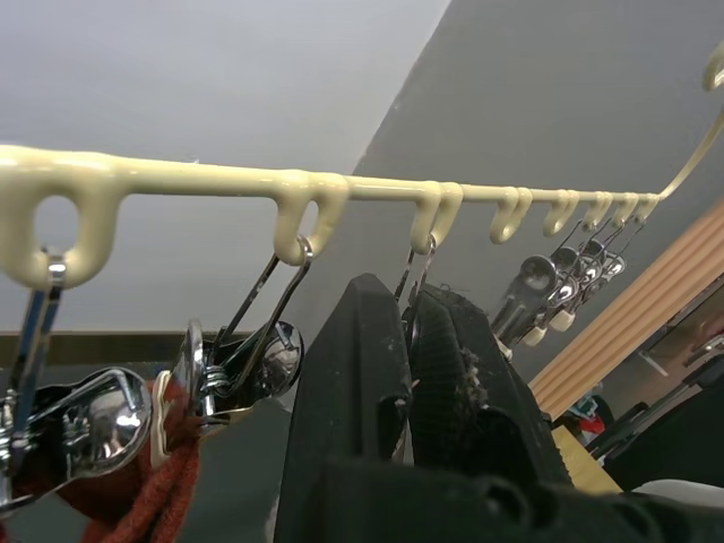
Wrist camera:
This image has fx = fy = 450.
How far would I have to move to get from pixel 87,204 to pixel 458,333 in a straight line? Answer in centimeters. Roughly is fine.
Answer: ~6 cm
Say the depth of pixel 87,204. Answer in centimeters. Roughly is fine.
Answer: ~7 cm
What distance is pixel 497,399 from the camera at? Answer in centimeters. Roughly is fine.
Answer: ~7 cm
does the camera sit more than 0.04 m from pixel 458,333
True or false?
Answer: true
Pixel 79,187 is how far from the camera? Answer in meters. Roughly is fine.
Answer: ~0.06 m
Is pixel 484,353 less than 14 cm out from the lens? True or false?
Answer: true
